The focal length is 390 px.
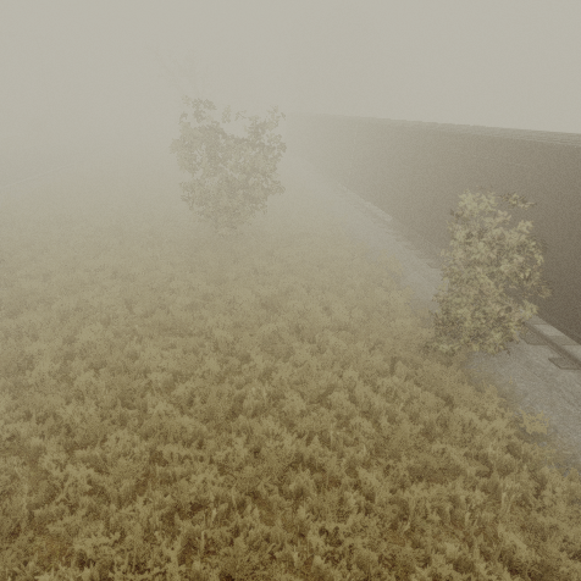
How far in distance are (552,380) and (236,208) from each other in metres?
10.9

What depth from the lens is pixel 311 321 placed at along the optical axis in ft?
35.7

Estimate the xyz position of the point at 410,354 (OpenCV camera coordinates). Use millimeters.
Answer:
(2889, 1524, 9750)

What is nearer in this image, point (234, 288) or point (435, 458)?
point (435, 458)

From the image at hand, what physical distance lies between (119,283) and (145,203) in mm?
10489

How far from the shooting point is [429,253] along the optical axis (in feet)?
52.7

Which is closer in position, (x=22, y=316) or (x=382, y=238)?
(x=22, y=316)

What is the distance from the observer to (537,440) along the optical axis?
7893mm

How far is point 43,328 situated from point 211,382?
4544 mm

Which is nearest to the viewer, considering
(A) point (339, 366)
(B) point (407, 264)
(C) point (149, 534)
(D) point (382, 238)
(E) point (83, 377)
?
(C) point (149, 534)

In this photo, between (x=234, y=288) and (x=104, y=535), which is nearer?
(x=104, y=535)

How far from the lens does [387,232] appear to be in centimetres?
1892

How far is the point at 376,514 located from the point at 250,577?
2.24 metres

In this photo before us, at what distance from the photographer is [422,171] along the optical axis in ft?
48.3

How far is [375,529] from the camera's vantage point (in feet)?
18.3

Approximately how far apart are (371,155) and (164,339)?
14738mm

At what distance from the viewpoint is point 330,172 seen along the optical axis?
1062 inches

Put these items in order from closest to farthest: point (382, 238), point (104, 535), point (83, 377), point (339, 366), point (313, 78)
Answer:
1. point (104, 535)
2. point (83, 377)
3. point (339, 366)
4. point (382, 238)
5. point (313, 78)

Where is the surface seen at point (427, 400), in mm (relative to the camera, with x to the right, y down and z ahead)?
(2784, 2233, 8280)

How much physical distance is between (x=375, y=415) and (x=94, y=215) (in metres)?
15.3

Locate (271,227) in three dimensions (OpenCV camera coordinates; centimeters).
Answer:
(-93, -302, 1831)

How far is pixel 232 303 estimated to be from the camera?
469 inches

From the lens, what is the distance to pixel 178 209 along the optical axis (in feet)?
67.9
